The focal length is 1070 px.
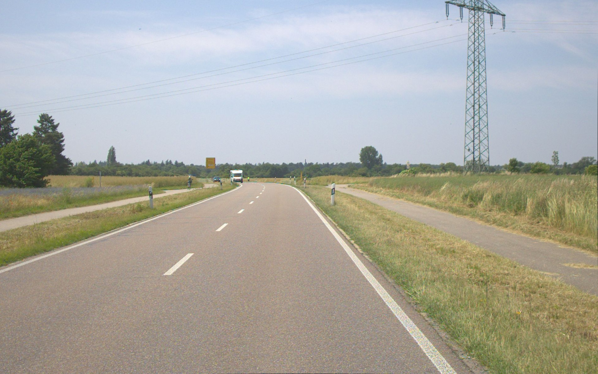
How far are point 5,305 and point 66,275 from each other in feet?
11.9

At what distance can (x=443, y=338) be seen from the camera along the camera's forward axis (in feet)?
32.3

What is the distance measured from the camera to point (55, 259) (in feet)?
64.3

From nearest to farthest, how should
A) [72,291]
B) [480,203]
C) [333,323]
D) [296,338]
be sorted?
[296,338] < [333,323] < [72,291] < [480,203]

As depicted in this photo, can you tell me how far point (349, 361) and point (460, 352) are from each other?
1.17 m

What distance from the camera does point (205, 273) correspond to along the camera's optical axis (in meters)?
16.0

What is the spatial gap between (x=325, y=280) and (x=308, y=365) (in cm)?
660

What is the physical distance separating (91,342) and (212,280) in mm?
5419

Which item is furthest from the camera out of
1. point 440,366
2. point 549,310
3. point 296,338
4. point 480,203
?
point 480,203

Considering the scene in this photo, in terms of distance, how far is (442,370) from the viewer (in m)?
8.28

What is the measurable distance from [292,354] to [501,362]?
5.78ft

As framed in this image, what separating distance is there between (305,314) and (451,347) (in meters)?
2.35

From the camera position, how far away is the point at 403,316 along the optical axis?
11186 millimetres

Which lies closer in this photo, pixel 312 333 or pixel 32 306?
pixel 312 333

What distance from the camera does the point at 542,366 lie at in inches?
315

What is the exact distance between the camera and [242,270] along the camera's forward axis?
1652cm

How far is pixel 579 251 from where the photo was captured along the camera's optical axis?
79.1 feet

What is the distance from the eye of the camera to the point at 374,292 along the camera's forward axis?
44.3 feet

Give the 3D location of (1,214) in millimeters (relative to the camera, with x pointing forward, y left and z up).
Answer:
(40949, 11339, -1206)

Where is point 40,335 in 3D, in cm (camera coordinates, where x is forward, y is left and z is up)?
(1004, 241, -142)

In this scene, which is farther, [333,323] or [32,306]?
[32,306]

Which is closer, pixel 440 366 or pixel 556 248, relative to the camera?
pixel 440 366

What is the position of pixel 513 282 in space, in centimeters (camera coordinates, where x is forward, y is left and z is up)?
(1563, -317, -144)
